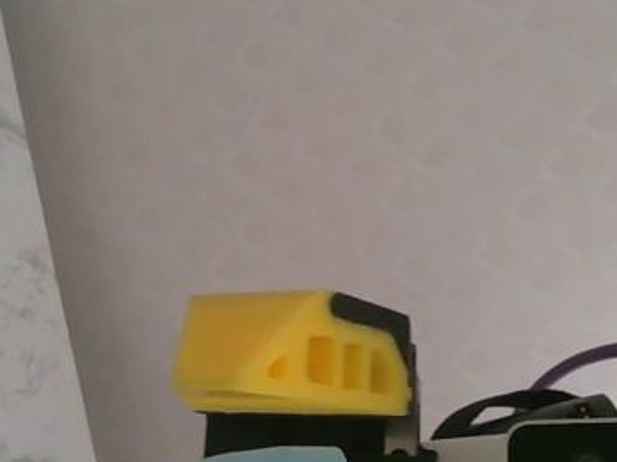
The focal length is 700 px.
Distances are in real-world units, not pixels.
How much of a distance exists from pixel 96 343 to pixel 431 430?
14.25 inches

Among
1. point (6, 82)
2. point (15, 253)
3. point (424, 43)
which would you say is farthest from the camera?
point (424, 43)

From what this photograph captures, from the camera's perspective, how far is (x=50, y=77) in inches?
29.30

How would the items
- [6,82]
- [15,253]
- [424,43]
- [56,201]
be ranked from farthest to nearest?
1. [56,201]
2. [424,43]
3. [6,82]
4. [15,253]

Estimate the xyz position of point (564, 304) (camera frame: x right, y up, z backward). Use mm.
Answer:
(240, -70, -669)

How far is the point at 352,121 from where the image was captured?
699 mm

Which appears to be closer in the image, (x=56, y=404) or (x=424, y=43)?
(x=56, y=404)

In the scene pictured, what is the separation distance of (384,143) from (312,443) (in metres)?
0.526

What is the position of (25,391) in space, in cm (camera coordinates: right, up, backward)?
(-23.6, -13.4, -55.7)

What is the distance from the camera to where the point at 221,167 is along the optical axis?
717 millimetres

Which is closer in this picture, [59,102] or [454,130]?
[454,130]

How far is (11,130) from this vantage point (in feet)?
2.088

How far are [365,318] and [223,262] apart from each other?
0.564 meters

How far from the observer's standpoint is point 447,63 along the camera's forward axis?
0.687 metres

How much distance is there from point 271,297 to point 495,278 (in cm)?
56.5

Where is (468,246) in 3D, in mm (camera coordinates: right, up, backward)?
(152, -16, -682)

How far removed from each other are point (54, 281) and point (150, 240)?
11.4 cm

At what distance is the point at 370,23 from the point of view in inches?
27.47

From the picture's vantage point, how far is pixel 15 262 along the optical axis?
590mm

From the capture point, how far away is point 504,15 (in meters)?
0.681

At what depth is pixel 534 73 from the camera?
26.62 inches

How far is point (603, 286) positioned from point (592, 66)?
20.2 centimetres
